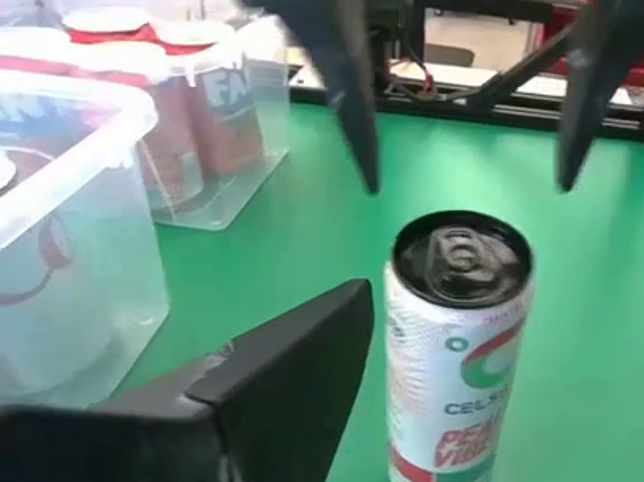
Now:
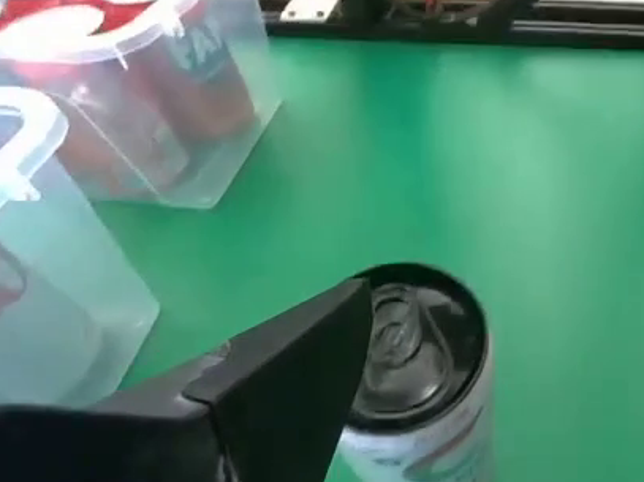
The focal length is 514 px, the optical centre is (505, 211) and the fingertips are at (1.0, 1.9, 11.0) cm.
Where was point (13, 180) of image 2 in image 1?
[114, 150]
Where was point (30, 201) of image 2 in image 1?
[120, 170]
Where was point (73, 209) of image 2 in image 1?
[130, 195]
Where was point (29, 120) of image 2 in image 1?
[126, 108]
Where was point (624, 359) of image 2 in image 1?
[607, 374]
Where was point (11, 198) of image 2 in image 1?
[107, 166]
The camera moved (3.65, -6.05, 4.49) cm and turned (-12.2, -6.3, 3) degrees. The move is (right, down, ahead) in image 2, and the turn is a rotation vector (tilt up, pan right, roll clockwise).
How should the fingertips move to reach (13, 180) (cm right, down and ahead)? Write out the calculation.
In image 1: (114, 150)
Lens distortion: small
Corrected for the turn = (114, 150) rotated by (12.2, 6.3, -3) degrees = (177, 62)
Parallax in x = 177 - 13 = 164 px
Pixels from centre = 177 - 505 = -328 px
Depth = (focal length * move right - pixels from centre * move ahead) / parallax = (514 * 3.65 - (-328) * 4.49) / 164 = (1876.1 - (-1472.72)) / 164 = 3348.82 / 164 = 20.4 cm
Right of the camera ~ -19.8 cm
Down from the camera ~ -1.2 cm
From the fingertips = (right, down, depth) - fingertips = (-19.8, -1.2, 20.4) - (1.0, 1.9, 11.0) = (-20.8, -3.1, 9.4) cm
If I closed now, would that point be between the fingertips? no
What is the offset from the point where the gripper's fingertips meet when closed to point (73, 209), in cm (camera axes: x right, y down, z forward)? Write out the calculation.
In image 1: (130, 195)
Lens distortion: small
Corrected for the turn = (130, 195) rotated by (12.2, 6.3, -3) degrees = (200, 106)
Parallax in x = 200 - 73 = 127 px
Pixels from centre = 200 - 505 = -305 px
Depth = (focal length * move right - pixels from centre * move ahead) / parallax = (514 * 3.65 - (-305) * 4.49) / 127 = (1876.1 - (-1369.45)) / 127 = 3245.55 / 127 = 25.6 cm
Right of the camera ~ -21.8 cm
Down from the camera ~ -0.1 cm
From the fingertips = (right, down, depth) - fingertips = (-21.8, -0.1, 25.6) - (1.0, 1.9, 11.0) = (-22.8, -2.0, 14.6) cm
If I closed now, would that point be between the fingertips? no
